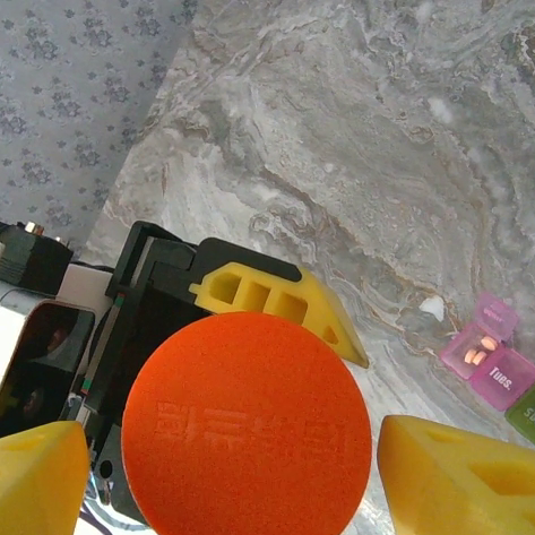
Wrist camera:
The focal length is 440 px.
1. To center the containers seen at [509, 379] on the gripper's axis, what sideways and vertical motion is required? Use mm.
To center the containers seen at [509, 379] on the tool axis, the gripper moves 197 millimeters right and 127 millimeters down.
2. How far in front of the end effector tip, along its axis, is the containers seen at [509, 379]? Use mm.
The fingertips would draw even with the containers seen at [509, 379] after a forward move of 175 millimeters.
